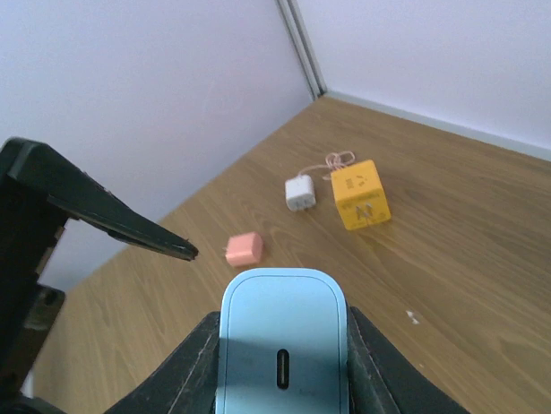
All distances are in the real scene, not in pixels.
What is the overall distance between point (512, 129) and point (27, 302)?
0.557 metres

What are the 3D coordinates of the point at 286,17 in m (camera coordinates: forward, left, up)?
(0.677, -0.021, 0.368)

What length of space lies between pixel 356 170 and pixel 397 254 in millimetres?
117

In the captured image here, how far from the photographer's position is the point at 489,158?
455mm

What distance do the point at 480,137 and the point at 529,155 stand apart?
0.080 meters

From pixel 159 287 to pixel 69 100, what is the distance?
0.332 m

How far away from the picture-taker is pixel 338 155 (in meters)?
0.579

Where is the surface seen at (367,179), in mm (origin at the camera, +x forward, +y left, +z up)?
(433, -114, 34)

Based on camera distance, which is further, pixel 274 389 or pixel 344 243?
pixel 344 243

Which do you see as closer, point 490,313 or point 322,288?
point 322,288

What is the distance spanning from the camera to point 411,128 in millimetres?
560

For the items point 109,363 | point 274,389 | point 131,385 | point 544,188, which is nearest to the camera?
point 274,389

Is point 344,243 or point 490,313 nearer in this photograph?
point 490,313

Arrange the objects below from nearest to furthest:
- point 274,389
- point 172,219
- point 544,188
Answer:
point 274,389
point 544,188
point 172,219

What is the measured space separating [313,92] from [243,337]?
2.534 ft

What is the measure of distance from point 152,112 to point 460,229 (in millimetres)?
535

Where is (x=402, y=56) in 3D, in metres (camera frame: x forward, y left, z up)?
(0.538, -0.198, 0.235)

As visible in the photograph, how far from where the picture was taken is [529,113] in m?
0.432

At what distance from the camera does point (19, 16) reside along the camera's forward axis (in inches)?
19.34

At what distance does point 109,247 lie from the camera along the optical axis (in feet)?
2.304

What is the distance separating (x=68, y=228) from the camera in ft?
2.123

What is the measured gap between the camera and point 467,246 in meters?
0.384

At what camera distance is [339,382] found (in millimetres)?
73
